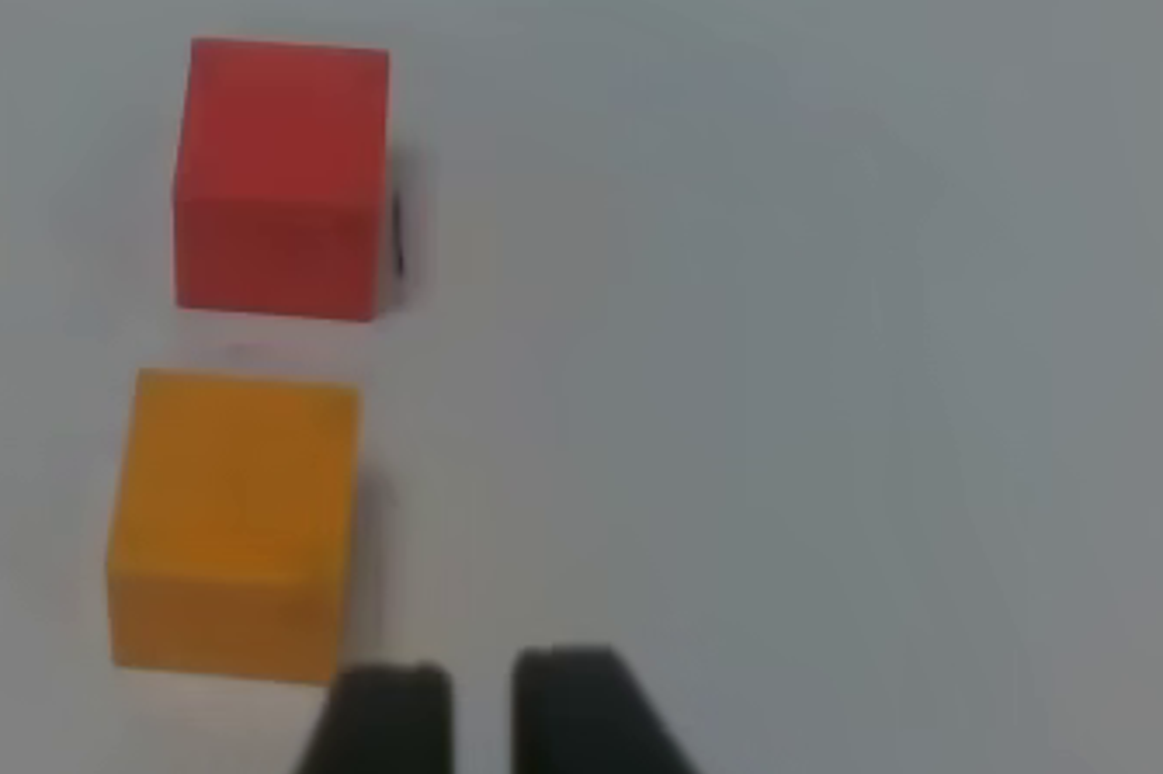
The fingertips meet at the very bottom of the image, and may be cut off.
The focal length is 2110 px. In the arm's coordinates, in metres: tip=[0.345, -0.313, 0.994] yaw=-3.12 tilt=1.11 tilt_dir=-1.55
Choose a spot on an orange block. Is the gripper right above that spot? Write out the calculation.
Orange block: at (227, 518)
Spot straight below the gripper: below the picture
Gap right in the picture ≈ -0.019 m
Gap up in the picture ≈ 0.145 m
Picture right, in the arm's axes = (cos(yaw), sin(yaw)) = (cos(-3.12), sin(-3.12)) = (-1.000, -0.022)
Picture up, in the arm's axes = (-sin(yaw), cos(yaw)) = (0.022, -1.000)
Move = gap right · picture right + gap up · picture up = -0.019 · (-1.000, -0.022) + 0.145 · (0.022, -1.000) = (0.022, -0.145) m
Target = tip + move = (0.345, -0.313) + (0.022, -0.145) = (0.367, -0.458) m
Distance to move = √(0.022² + (-0.145)²) = 0.147 m
Lined up (within 0.02 m)? 0.147 ≥ 0.02, so no
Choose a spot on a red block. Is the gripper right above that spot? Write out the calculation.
Red block: at (286, 178)
Spot straight below the gripper: below the picture
Gap right in the picture ≈ -0.010 m
Gap up in the picture ≈ 0.217 m
Picture right, in the arm's axes = (cos(yaw), sin(yaw)) = (cos(-3.12), sin(-3.12)) = (-1.000, -0.022)
Picture up, in the arm's axes = (-sin(yaw), cos(yaw)) = (0.022, -1.000)
Move = gap right · picture right + gap up · picture up = -0.010 · (-1.000, -0.022) + 0.217 · (0.022, -1.000) = (0.015, -0.217) m
Target = tip + move = (0.345, -0.313) + (0.015, -0.217) = (0.360, -0.530) m
Distance to move = √(0.015² + (-0.217)²) = 0.218 m
Lined up (within 0.02 m)? 0.218 ≥ 0.02, so no
